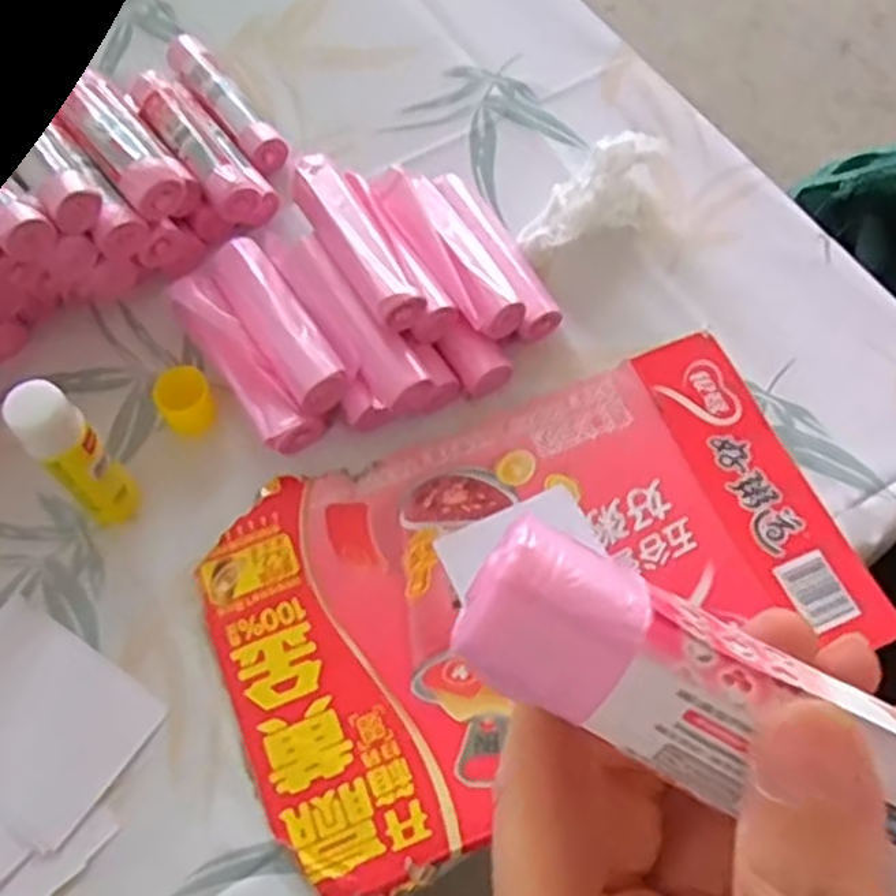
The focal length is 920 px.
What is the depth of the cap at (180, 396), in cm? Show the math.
Edge pixels: (184, 365), (184, 436)
True size ~ 4.1 cm
Size in pixels = 436 - 365 = 71 px
Depth = focal length * true size / size in pixels = 920 * 4.1 / 71 = 53.1 cm
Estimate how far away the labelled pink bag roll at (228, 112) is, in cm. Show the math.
Edge pixels: (172, 41), (282, 168)
True size ~ 11.4 cm
Size in pixels = sqrt((282 - 172)**2 + (168 - 41)**2) = 168 px
Depth = focal length * true size / size in pixels = 920 * 11.4 / 168 = 62.4 cm
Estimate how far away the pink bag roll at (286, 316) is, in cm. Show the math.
Edge pixels: (224, 244), (337, 405)
True size ~ 11.5 cm
Size in pixels = sqrt((337 - 224)**2 + (405 - 244)**2) = 197 px
Depth = focal length * true size / size in pixels = 920 * 11.5 / 197 = 53.7 cm
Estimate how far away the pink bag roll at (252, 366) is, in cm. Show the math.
Edge pixels: (173, 282), (305, 446)
True size ~ 12.1 cm
Size in pixels = sqrt((305 - 173)**2 + (446 - 282)**2) = 211 px
Depth = focal length * true size / size in pixels = 920 * 12.1 / 211 = 52.8 cm
